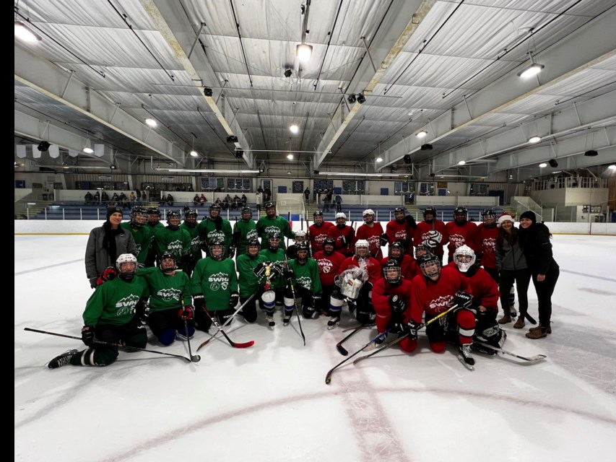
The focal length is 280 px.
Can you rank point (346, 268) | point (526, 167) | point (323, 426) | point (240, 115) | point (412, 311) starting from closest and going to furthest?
point (323, 426) < point (412, 311) < point (346, 268) < point (240, 115) < point (526, 167)

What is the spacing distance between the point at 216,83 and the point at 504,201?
79.0 feet

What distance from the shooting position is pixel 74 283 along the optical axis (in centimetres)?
563

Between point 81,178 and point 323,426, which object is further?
point 81,178

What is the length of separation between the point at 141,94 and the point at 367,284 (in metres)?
9.24

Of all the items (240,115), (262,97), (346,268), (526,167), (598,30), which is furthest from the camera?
(526,167)

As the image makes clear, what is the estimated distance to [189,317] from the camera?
3.04 metres

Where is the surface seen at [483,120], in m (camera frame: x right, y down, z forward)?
(6.98, -4.37, 10.95)

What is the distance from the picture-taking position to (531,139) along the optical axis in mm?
10422

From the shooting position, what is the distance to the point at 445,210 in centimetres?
1973

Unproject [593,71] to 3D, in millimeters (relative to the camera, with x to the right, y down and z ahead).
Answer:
(7234, -4021, 6825)

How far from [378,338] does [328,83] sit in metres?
6.96

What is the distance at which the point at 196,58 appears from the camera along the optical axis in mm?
6007

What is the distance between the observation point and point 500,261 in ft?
11.3

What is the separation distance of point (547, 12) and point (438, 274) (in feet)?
17.5

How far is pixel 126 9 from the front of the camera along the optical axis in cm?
504

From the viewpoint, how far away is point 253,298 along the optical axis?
12.2 ft

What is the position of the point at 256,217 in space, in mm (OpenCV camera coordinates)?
(-2547, -662, 14332)

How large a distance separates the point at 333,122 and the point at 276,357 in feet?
29.3

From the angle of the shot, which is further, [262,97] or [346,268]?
[262,97]

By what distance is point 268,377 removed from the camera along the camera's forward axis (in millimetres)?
2446

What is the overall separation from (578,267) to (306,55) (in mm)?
8173

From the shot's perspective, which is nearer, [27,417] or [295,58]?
[27,417]
